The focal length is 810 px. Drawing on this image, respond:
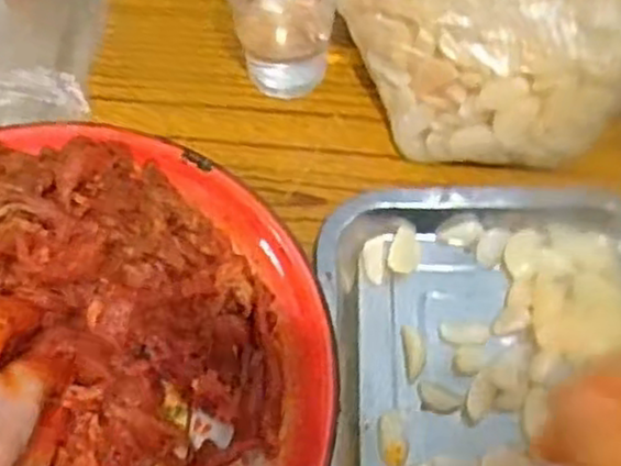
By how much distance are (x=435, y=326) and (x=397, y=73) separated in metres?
0.14

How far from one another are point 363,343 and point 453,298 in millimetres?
54

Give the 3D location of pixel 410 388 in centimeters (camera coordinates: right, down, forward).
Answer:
(5.1, 8.0, 40.8)

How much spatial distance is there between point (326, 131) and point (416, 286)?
0.11 m

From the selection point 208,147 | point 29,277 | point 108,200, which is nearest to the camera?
point 29,277

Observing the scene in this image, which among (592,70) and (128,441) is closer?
(128,441)

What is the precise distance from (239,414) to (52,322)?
0.327ft

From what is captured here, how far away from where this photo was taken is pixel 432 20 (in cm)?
42.7

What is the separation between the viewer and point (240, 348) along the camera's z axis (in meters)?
0.41

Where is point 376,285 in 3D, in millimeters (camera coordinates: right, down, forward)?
(35, 28, 430)

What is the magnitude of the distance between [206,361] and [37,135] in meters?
0.15

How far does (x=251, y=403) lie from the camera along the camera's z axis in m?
0.40

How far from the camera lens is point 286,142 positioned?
0.48 metres

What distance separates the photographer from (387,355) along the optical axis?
41.6cm

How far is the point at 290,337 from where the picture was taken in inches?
16.10

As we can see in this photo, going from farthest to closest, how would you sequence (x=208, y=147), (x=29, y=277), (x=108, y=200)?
(x=208, y=147) → (x=108, y=200) → (x=29, y=277)

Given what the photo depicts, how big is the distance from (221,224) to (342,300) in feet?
0.26

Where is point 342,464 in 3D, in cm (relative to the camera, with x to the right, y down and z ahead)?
(1.5, 11.2, 38.2)

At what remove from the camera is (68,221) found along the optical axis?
377mm

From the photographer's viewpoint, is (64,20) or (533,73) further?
(64,20)

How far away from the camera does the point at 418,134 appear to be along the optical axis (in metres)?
0.45

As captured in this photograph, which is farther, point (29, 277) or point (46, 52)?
point (46, 52)

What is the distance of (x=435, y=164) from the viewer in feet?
1.52
